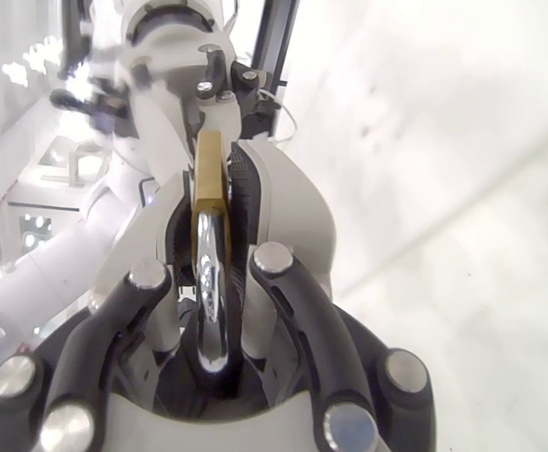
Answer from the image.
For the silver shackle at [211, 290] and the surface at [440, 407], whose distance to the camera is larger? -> surface at [440, 407]
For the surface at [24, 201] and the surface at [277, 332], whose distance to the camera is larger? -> surface at [24, 201]
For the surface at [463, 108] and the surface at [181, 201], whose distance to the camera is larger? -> surface at [463, 108]
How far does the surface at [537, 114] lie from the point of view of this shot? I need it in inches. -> 7.5
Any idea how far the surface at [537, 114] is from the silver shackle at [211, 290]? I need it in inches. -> 7.2
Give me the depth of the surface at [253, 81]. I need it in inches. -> 7.9
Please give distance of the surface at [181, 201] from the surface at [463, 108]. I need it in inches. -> 7.8
